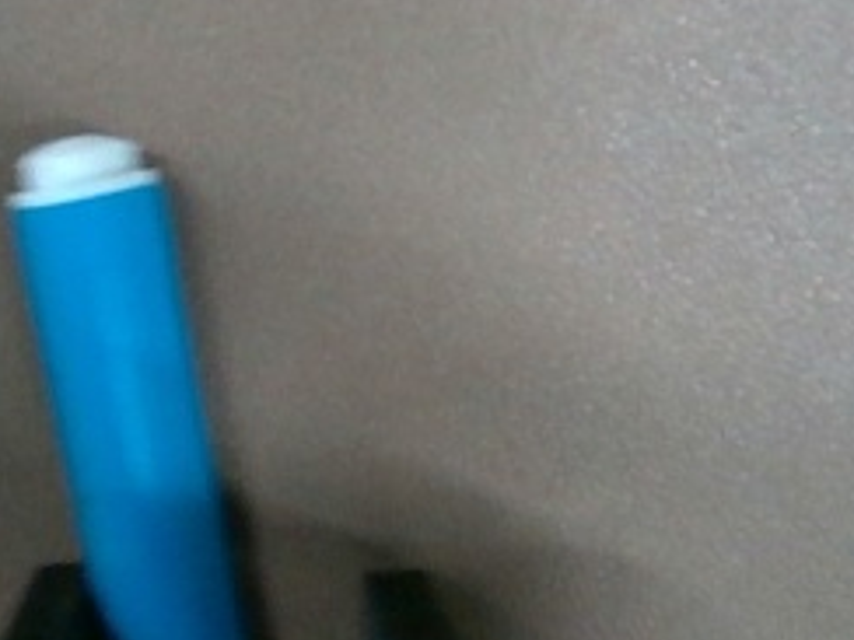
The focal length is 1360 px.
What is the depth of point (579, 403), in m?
0.152
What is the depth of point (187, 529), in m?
0.143
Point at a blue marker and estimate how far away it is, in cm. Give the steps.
Location: (138, 522)
Endpoints: (85, 576), (232, 548)
Size in the image = √((232 - 85)² + (576 - 548)²) = 150 px
True size ≈ 1.6 cm
Depth = focal length · true size / size in the image = 1360 · 1.6 / 150 = 14.5 cm
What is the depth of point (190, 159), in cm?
15.3
